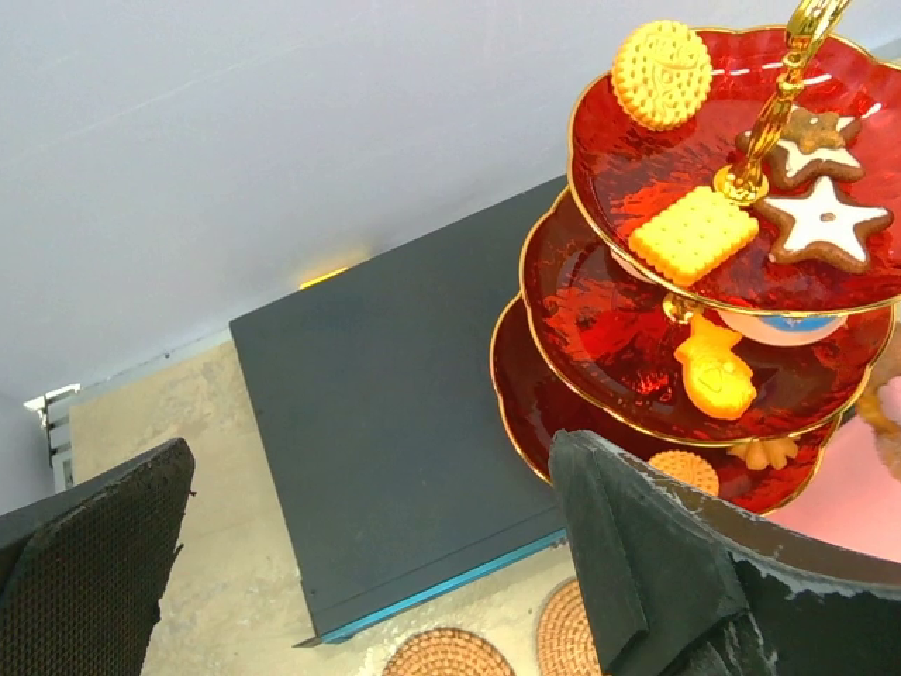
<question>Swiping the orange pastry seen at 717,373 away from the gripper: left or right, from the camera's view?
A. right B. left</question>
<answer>A</answer>
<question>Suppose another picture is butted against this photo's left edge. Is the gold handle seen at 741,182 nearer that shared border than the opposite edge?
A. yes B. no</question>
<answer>B</answer>
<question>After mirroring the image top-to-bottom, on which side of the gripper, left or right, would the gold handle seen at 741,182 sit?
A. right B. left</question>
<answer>A</answer>
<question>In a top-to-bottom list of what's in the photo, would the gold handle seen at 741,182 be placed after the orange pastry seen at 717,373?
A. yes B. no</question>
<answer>B</answer>
